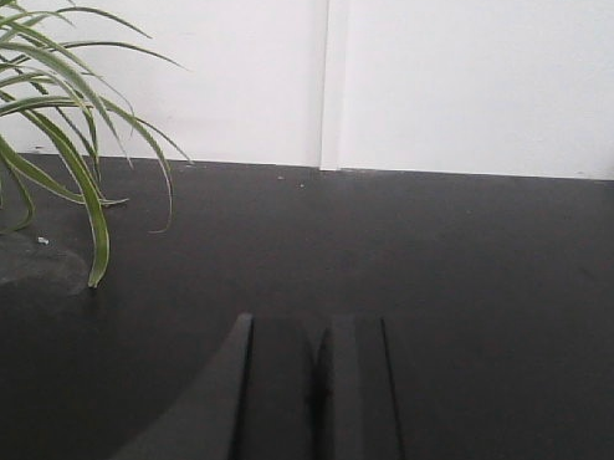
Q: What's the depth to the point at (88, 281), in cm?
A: 51.8
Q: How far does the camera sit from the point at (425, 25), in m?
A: 0.781
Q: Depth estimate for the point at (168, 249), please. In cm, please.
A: 59.2
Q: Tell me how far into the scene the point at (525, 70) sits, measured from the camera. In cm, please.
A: 80.3
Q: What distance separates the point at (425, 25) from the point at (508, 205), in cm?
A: 25.6
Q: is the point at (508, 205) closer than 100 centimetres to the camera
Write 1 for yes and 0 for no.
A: 1
